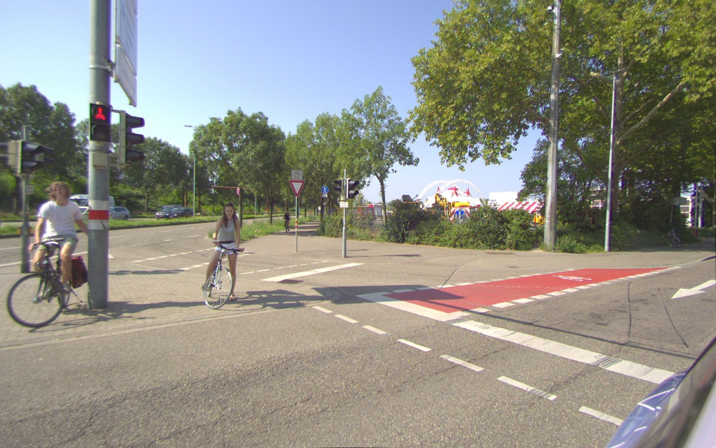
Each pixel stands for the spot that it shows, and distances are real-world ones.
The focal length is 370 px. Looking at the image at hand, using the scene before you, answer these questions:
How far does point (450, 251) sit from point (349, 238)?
708cm

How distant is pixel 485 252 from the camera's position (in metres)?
16.5

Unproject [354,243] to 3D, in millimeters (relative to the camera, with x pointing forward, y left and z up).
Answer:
(19360, -39, -1205)

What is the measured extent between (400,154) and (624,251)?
12.0 meters

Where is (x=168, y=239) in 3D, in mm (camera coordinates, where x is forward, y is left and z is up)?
(20054, 9997, -1017)

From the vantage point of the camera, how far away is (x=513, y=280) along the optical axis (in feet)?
31.1

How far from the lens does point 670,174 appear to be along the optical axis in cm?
2745

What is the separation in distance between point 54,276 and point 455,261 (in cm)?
1192

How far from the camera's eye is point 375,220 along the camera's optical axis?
77.7ft

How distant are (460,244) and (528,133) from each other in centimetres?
1282

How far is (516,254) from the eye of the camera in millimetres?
15853

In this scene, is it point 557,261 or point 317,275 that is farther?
point 557,261

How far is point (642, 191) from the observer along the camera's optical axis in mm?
25776

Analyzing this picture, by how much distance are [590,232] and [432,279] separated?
14.4 metres

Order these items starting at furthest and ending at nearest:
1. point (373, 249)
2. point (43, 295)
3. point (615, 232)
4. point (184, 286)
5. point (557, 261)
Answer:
1. point (615, 232)
2. point (373, 249)
3. point (557, 261)
4. point (184, 286)
5. point (43, 295)

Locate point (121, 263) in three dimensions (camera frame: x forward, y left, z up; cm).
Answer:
(1096, 685, -126)

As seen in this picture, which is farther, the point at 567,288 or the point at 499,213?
the point at 499,213

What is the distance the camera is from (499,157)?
19.3 m

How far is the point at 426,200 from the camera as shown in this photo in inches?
858

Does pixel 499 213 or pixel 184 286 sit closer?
pixel 184 286

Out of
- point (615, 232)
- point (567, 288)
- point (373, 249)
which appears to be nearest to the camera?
point (567, 288)

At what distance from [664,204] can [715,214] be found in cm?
2555

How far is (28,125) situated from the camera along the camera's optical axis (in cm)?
919
